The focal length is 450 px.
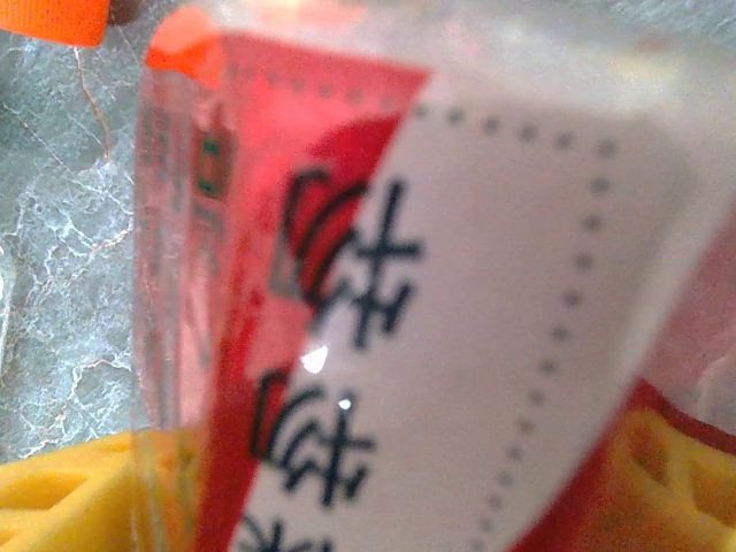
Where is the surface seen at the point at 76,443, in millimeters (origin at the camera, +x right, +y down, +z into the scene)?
(-85, 49, 128)

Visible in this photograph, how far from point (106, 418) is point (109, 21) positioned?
3.98 inches

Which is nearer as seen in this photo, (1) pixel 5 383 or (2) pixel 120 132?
(2) pixel 120 132

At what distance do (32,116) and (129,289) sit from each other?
0.157 ft

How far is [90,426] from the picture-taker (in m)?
0.13

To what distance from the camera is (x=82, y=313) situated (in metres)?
0.12

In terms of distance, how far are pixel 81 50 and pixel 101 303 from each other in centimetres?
6.1

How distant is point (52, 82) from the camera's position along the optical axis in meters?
0.11

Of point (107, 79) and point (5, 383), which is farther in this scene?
point (5, 383)

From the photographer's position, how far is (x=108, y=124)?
10.5 centimetres

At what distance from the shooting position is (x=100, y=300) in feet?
0.38

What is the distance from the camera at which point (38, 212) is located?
0.377 feet

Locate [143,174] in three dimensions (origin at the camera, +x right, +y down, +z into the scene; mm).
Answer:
(-54, -23, 106)

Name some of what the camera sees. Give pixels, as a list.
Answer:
- red-label bottle [437,299]

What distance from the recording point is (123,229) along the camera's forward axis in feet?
0.36

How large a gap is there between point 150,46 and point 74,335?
0.08 meters

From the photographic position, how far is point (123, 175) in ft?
0.35
